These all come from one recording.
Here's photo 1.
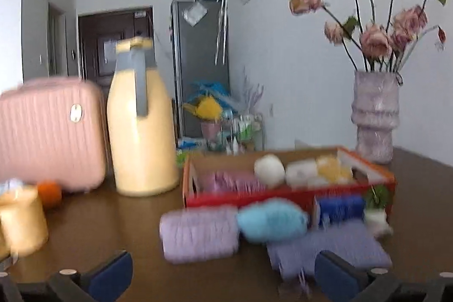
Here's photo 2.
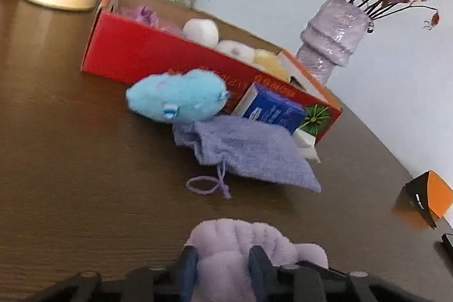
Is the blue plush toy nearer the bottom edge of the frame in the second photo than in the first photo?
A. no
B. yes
A. no
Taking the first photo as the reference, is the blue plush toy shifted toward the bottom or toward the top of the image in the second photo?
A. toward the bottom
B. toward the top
B. toward the top
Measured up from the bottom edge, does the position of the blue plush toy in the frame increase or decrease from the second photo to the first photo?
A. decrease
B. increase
A. decrease
